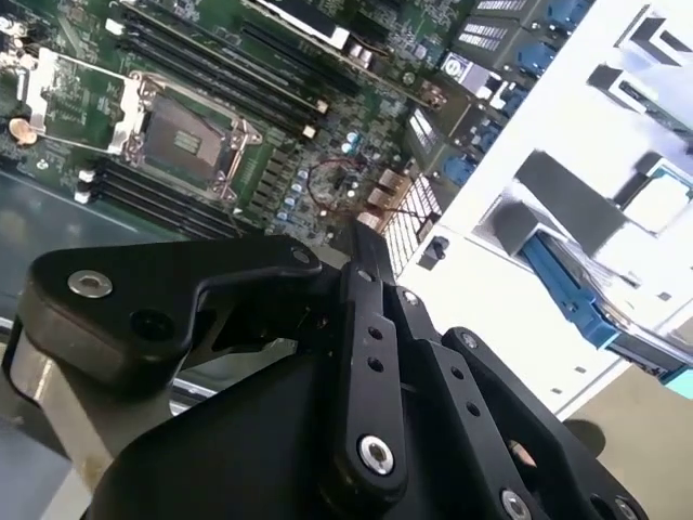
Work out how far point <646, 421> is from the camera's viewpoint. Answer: around 1.786 m
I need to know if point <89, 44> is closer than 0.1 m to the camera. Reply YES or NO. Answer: NO
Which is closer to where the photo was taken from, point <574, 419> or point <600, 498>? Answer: point <600, 498>
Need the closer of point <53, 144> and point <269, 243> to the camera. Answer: point <269, 243>
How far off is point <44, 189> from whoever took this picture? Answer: around 0.351 m
